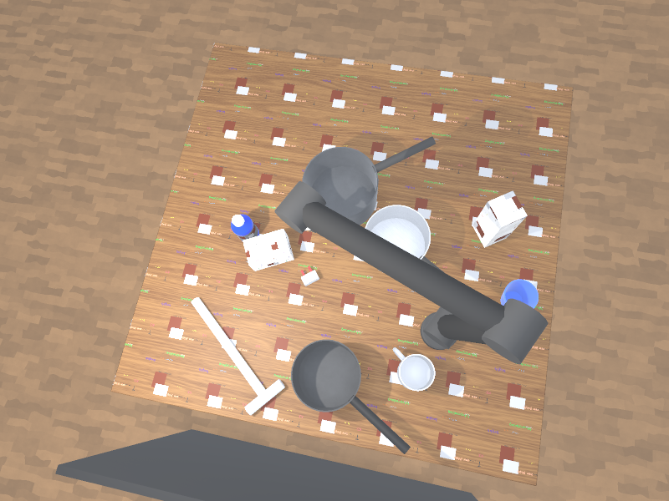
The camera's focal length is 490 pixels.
### Where along the depth axis is the pot at (352, 179), counting from the camera? Report lengths in cm. Number only.
141

### How far does the box at (499, 219) lie from the point of view of this shot? Report lengths in cm. Number only.
116

### distance camera point (338, 208)
Report lengths in cm. Number only.
139

### how far between point (357, 412) and point (295, 371)
Report lengths in cm. Number only.
19

### What depth would a depth sensor at the camera report for the hammer at (239, 361)? Report lengths in cm. Number only.
128

### Give me the depth of point (418, 359). Report lengths in cm. Number only.
127

